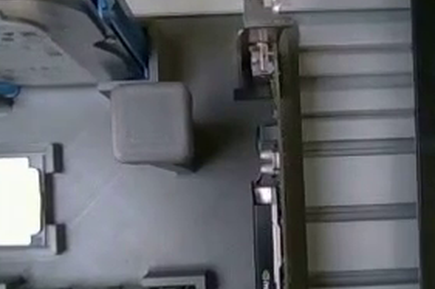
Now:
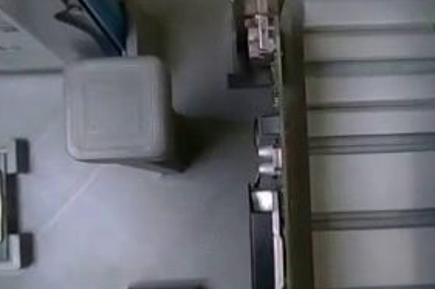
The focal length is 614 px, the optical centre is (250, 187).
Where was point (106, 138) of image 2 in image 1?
[143, 145]
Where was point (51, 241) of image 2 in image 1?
[83, 231]
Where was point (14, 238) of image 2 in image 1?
[51, 228]
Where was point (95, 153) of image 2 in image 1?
[133, 158]
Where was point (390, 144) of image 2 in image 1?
[374, 147]
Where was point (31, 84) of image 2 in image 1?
[65, 96]
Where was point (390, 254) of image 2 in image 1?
[374, 242]
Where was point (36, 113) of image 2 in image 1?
[69, 121]
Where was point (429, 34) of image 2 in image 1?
[406, 53]
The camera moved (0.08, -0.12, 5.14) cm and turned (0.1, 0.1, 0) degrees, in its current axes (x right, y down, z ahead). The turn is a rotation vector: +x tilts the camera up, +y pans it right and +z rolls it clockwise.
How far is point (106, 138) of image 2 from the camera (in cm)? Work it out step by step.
Same point in image 1: (143, 145)
Lens distortion: small
With the camera's turn undone = (143, 145) rotated by (-0.1, -0.1, 0) degrees = (142, 146)
Disparity in x = 142 - 106 = 36 px
Pixels from centre = 142 - 250 = -108 px
Depth = (focal length * move right - pixels from centre * move ahead) / disparity = (614 * 0.08 - (-108) * 5.14) / 36 = (49.12 - (-555.12)) / 36 = 604.24 / 36 = 16.8 cm
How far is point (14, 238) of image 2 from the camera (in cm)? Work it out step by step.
Same point in image 1: (51, 228)
Lens distortion: small
With the camera's turn undone = (51, 228) rotated by (-0.1, -0.1, 0) degrees = (50, 229)
Disparity in x = 50 - 14 = 36 px
Pixels from centre = 50 - 250 = -200 px
Depth = (focal length * move right - pixels from centre * move ahead) / disparity = (614 * 0.08 - (-200) * 5.14) / 36 = (49.12 - (-1028)) / 36 = 1077.12 / 36 = 29.9 cm
